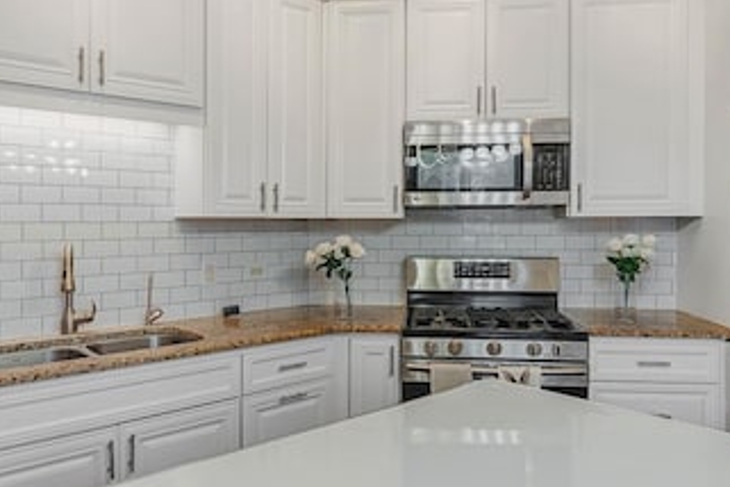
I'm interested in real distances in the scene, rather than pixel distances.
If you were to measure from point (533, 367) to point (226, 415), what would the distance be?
1296mm

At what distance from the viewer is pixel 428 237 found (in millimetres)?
3721

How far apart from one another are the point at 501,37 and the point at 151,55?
1641 mm

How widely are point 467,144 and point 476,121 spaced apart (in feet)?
0.39

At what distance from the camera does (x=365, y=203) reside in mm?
3442

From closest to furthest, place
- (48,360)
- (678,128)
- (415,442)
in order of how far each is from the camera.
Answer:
(415,442)
(48,360)
(678,128)

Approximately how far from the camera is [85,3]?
2.57 m

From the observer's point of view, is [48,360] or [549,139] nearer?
[48,360]

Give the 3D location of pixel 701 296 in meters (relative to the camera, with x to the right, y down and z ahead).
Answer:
(1.56, 0.24, 3.25)

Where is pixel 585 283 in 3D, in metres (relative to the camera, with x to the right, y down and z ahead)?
(1.14, 0.20, 3.62)

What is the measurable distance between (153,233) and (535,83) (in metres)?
1.93

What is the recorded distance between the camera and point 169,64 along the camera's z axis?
9.30 ft

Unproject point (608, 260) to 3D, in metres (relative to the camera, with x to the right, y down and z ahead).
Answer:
(1.22, 0.08, 3.50)

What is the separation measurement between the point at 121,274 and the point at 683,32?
277cm

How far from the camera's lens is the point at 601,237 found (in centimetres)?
361

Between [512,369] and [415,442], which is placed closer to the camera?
[415,442]

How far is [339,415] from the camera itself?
3099mm

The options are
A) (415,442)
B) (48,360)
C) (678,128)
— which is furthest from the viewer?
(678,128)

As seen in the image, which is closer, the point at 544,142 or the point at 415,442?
the point at 415,442

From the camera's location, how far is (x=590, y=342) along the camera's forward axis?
299cm

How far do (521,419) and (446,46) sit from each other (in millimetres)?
2275

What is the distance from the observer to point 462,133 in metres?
3.36

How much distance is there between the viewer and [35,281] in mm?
2746
